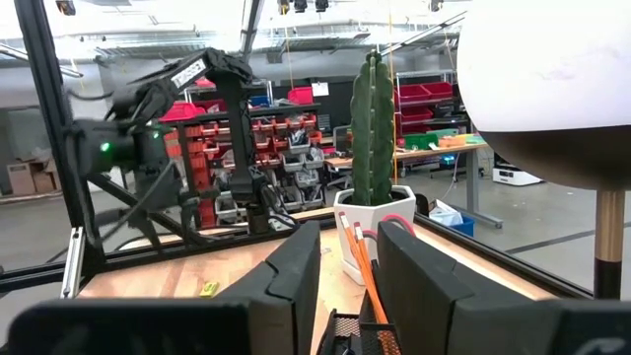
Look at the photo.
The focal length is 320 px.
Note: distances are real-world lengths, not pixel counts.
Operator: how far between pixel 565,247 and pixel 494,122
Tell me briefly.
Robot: Roughly 2835 mm in a straight line.
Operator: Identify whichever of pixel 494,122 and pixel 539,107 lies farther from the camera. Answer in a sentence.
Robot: Pixel 494,122 is more distant.
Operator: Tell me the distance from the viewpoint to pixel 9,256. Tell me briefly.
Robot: About 3026 mm.
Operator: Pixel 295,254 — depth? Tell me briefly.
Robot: Close to 78 mm.
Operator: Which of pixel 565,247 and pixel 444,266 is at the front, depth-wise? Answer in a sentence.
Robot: It's pixel 444,266.
